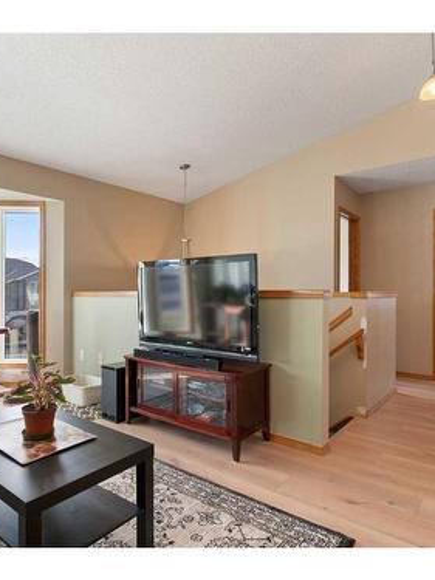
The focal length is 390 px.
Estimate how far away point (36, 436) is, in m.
1.75
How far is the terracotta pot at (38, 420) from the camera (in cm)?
174.7
